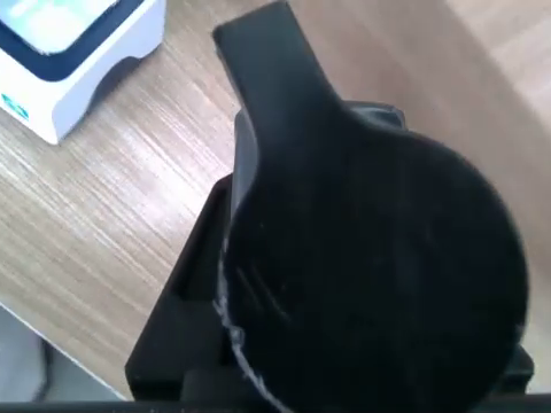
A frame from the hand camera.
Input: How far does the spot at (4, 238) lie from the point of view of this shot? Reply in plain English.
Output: I'd say 223mm.
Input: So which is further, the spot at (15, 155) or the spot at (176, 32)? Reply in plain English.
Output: The spot at (176, 32) is more distant.
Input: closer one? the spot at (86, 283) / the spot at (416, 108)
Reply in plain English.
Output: The closer one is the spot at (86, 283).
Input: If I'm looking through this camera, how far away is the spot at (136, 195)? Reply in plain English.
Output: It's 257mm away.
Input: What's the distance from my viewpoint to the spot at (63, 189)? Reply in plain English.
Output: 240mm from the camera.
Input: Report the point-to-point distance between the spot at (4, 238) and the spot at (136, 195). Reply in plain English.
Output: They're about 82mm apart.
